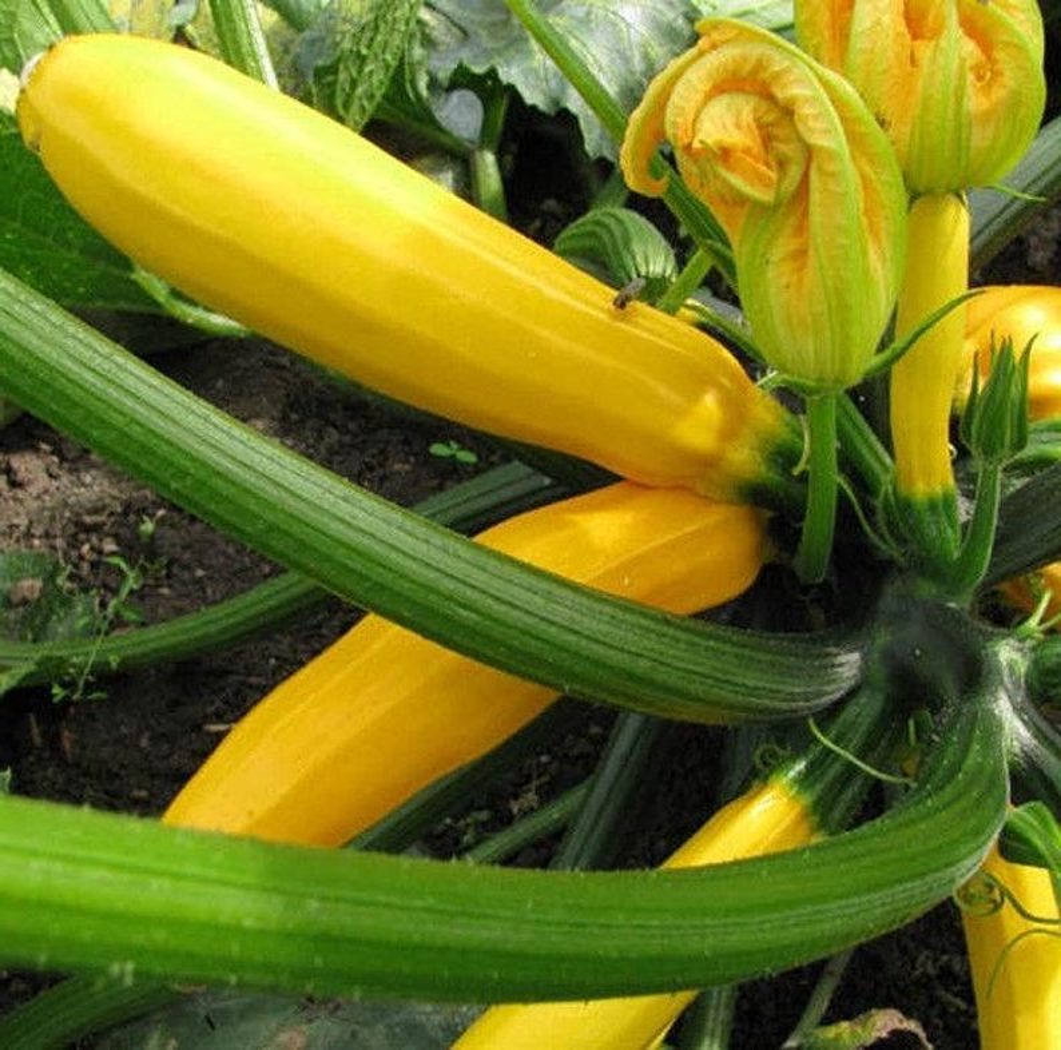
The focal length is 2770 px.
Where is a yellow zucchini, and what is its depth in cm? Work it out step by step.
Location: (386, 269)
Endpoints: (28, 82), (787, 477)
Span in the image = sqrt((787 - 28)^2 + (477 - 82)^2) = 856 px
Real span ≈ 20.8 cm
Distance from the camera = focal length * real span / span in the image = 2770 * 20.8 / 856 = 67.3 cm
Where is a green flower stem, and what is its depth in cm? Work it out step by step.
Location: (819, 490)
Endpoints: (813, 583), (825, 394)
Span in the image = sqrt((825 - 813)^2 + (583 - 394)^2) = 189 px
Real span ≈ 4.6 cm
Distance from the camera = focal length * real span / span in the image = 2770 * 4.6 / 189 = 67.4 cm
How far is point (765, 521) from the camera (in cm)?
72.7
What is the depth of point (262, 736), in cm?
69.3
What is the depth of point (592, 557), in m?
0.698
